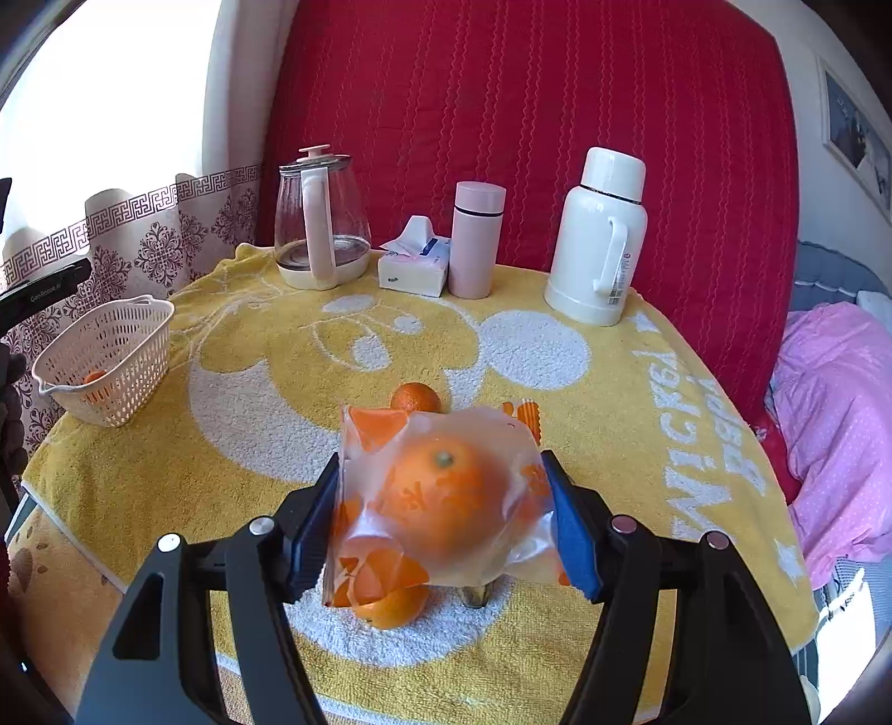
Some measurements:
The range from the camera to the bagged orange is 88 mm.
The tabletop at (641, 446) lies at a distance from the tissue pack at (416, 265) of about 348 mm.
The real-world distance between the loose tangerine at (416, 397) and the pink flask at (477, 240) is approximately 256 mm.
The tissue pack measures 93 mm across.
Measured from the camera, the closer of the tissue pack and the loose tangerine is the loose tangerine.
